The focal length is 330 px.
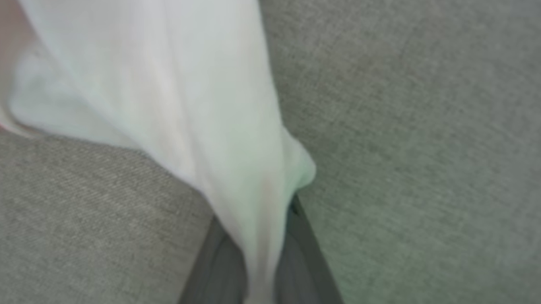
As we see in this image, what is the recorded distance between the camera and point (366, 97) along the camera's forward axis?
97 millimetres

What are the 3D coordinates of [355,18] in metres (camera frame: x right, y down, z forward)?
(0.025, -0.039, 0.094)

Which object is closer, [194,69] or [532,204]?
[194,69]

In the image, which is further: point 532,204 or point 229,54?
point 532,204

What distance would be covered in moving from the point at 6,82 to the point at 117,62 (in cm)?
3.2

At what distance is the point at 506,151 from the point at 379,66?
5.0 centimetres

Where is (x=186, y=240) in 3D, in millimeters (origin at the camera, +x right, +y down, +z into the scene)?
(-26, 27, 98)

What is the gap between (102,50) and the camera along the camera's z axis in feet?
0.280

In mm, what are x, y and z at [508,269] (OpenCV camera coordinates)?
(78, 38, 106)

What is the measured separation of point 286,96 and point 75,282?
0.087 metres

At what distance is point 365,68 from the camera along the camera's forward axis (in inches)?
3.77

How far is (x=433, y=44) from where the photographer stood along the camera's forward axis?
0.098 meters

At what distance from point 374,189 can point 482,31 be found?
5.9 cm

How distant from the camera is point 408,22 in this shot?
0.096 meters

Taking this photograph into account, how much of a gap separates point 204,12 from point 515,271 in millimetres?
126

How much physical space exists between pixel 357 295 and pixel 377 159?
0.044 m

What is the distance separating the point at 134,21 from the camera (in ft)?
0.278

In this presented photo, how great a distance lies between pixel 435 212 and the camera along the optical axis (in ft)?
0.335

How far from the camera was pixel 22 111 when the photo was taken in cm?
8.6

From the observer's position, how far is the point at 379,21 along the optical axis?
95 millimetres
